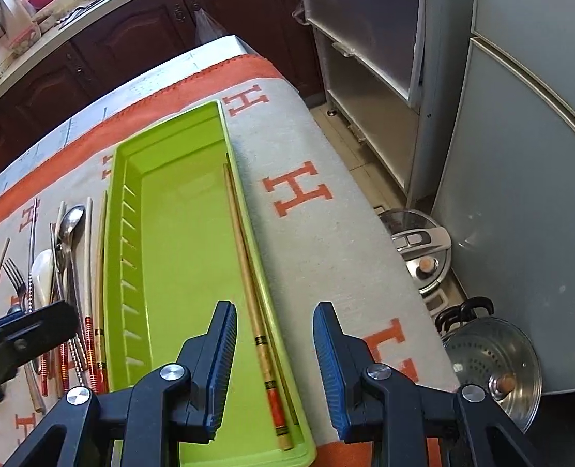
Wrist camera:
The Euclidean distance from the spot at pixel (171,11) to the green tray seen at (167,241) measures 34.4 inches.
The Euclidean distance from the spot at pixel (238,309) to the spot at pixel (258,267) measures 2.1 inches.
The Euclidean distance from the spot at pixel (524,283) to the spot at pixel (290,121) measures 20.3 inches.
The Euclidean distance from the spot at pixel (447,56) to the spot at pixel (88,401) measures 25.0 inches.
